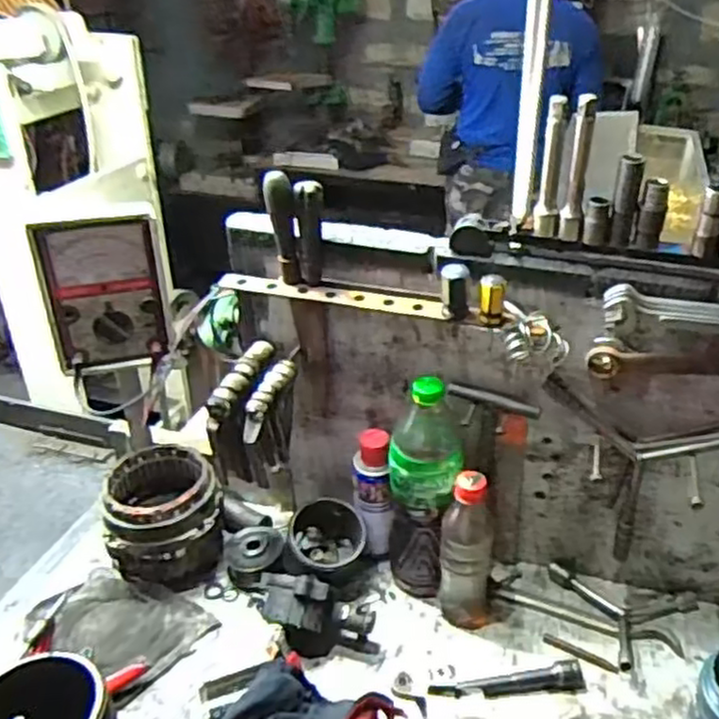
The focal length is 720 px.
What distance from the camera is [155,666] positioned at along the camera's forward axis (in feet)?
2.508

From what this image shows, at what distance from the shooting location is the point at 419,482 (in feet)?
2.407

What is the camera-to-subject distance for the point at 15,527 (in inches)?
39.84

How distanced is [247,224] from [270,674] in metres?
0.433

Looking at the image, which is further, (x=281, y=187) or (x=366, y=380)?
(x=366, y=380)

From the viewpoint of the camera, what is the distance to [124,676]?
717 mm

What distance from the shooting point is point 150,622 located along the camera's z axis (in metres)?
0.811

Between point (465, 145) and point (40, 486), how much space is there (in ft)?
5.778

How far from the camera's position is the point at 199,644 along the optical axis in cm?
79.1

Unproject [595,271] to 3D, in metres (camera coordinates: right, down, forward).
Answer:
(0.217, -0.081, 0.649)

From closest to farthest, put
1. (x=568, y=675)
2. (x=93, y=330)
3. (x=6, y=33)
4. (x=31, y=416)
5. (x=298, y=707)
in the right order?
(x=298, y=707)
(x=568, y=675)
(x=93, y=330)
(x=6, y=33)
(x=31, y=416)

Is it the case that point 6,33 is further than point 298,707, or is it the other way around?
point 6,33

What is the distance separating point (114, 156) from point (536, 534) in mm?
949

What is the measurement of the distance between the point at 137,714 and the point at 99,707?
143mm

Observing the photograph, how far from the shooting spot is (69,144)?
151.2cm

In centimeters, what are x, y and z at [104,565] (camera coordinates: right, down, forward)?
(-29.8, 24.2, 88.0)

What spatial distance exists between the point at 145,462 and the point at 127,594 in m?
0.147

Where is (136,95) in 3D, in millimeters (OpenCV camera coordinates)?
(-387, -461, 1277)

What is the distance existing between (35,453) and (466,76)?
5.798 ft

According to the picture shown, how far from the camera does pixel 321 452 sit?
87.2cm

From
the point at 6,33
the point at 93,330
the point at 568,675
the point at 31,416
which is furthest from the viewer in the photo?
the point at 31,416

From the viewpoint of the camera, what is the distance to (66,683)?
0.700m

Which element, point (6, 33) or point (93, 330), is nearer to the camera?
point (93, 330)
